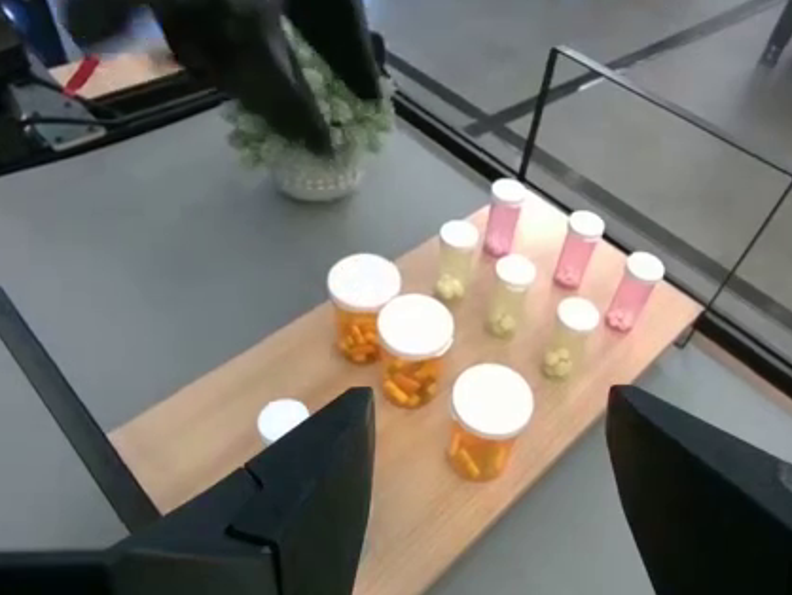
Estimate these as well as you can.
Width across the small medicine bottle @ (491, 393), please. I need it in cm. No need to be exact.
4cm.
